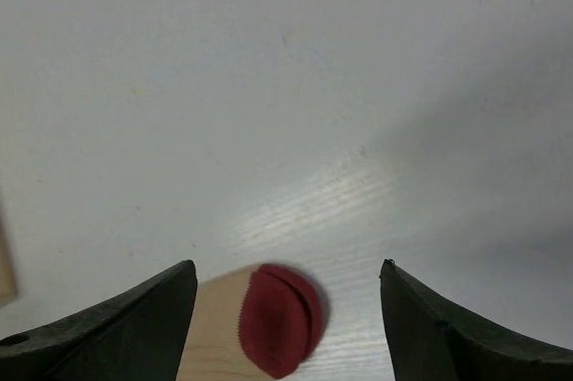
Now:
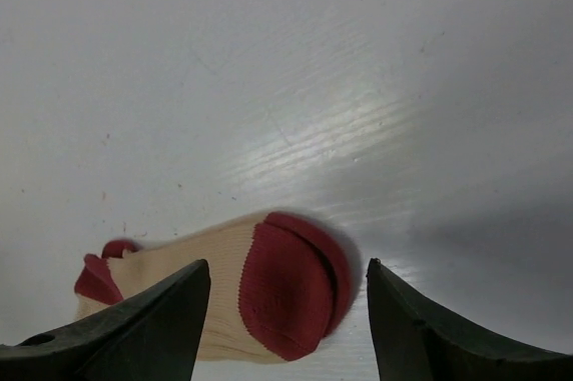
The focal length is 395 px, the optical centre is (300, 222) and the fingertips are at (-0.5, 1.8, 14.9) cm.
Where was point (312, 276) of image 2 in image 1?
[293, 311]
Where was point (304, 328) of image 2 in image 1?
[287, 351]
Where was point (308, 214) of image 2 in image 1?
[290, 264]
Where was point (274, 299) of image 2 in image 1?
[265, 328]
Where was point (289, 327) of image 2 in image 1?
[276, 350]
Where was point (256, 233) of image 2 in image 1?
[252, 279]
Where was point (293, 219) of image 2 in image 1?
[279, 268]
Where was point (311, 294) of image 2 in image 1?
[292, 324]
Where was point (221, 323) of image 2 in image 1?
[223, 351]
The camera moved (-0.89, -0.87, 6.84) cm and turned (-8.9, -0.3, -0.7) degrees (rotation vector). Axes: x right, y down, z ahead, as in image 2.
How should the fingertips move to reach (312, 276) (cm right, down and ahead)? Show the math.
In image 1: (293, 311)
Lens distortion: small
Without the rotation = (293, 311) rotated by (8.9, 0.3, 0.7) degrees = (295, 248)
Disparity in y = 248 - 276 = -28 px
Pixels from centre = 248 - 222 = 26 px
Depth = (focal length × move down - pixels from centre × move ahead) / disparity = (395 × (-0.87) - 26 × 6.84) / (-28) = (-343.65 - 177.84) / (-28) = -521.49 / (-28) = 18.6 cm
Right of the camera = (x - centre x) × depth / focal length = (312 - 300) × 18.6 / 395 = 0.6 cm
Down from the camera = (y - centre y) × depth / focal length = (276 - 222) × 18.6 / 395 = 2.5 cm
Offset = (right, down, depth) - fingertips = (0.6, 2.5, 18.6) - (-0.5, 1.8, 14.9) = (1.1, 0.7, 3.7) cm
Between the fingers? no
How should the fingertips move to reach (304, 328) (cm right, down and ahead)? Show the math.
In image 1: (287, 351)
Lens distortion: small
Without the rotation = (287, 351) rotated by (8.9, 0.3, 0.7) degrees = (288, 286)
Disparity in y = 286 - 328 = -42 px
Pixels from centre = 286 - 222 = 64 px
Depth = (focal length × move down - pixels from centre × move ahead) / disparity = (395 × (-0.87) - 64 × 6.84) / (-42) = (-343.65 - 437.76) / (-42) = -781.41 / (-42) = 18.6 cm
Right of the camera = (x - centre x) × depth / focal length = (304 - 300) × 18.6 / 395 = 0.2 cm
Down from the camera = (y - centre y) × depth / focal length = (328 - 222) × 18.6 / 395 = 5.0 cm
Offset = (right, down, depth) - fingertips = (0.2, 5.0, 18.6) - (-0.5, 1.8, 14.9) = (0.7, 3.2, 3.7) cm
Between the fingers? no
